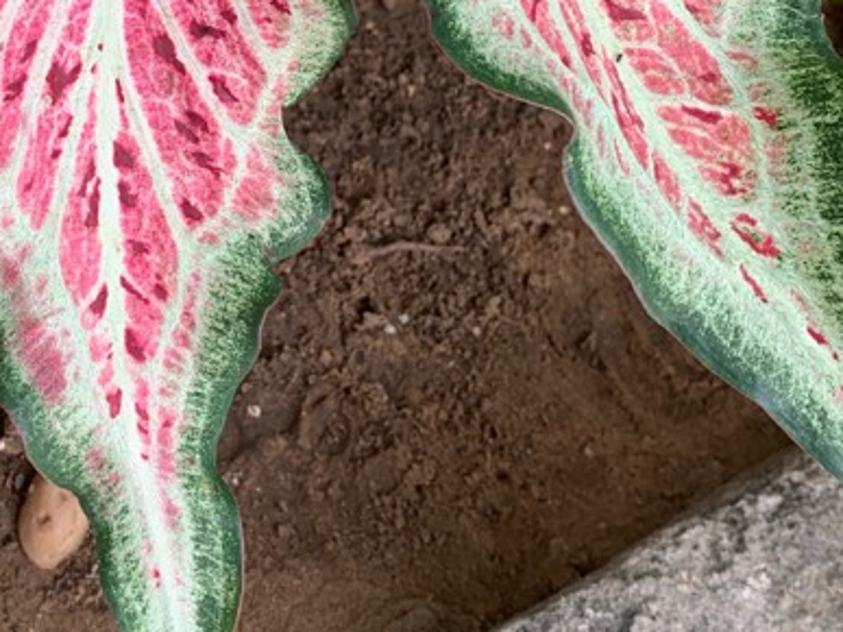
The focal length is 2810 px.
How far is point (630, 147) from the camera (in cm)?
48.3
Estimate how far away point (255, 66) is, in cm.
49.8
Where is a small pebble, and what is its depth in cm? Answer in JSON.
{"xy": [51, 524], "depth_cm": 68.1}
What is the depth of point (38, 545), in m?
0.68
